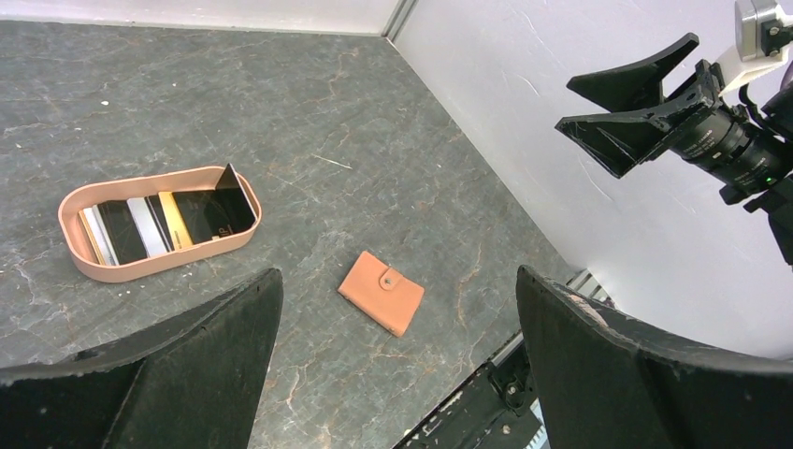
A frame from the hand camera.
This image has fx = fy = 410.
Is the black card seen at (114, 210) beyond where the jaws end up after a 0.1 m advance along their pointing direction? Reply YES or NO.
YES.
Does the end effector have to travel left to line up with the brown wallet seen at (383, 294)? Reply YES or NO.
YES.
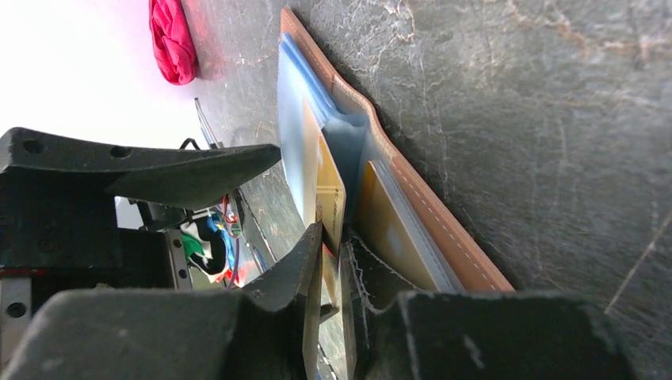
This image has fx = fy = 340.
Does the end effector have to travel left to line up with the brown wallet seen at (479, 275)? Reply YES or NO.
NO.
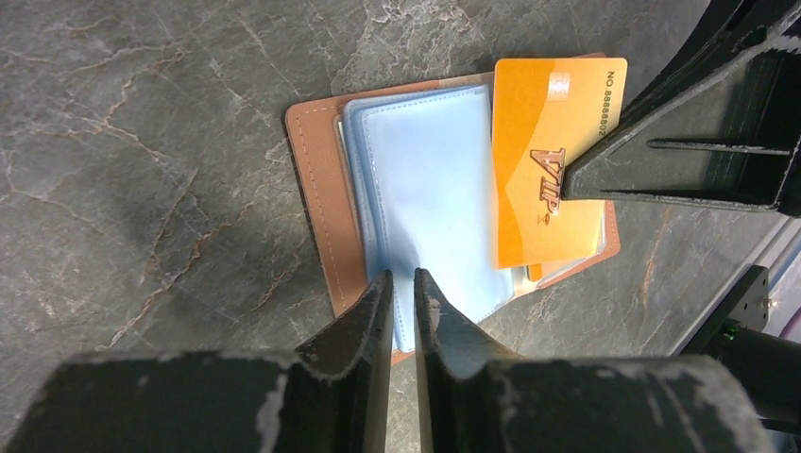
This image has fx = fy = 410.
Does the end effector have to travel left to line up with the brown wallet seen at (315, 115)? Reply YES or NO.
YES.
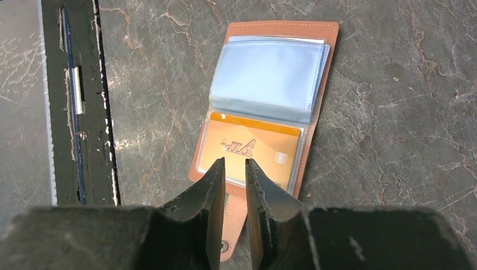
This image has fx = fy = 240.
Does the end effector have to travel left to line up with the brown wallet seen at (322, 30)? Reply YES or NO.
NO.
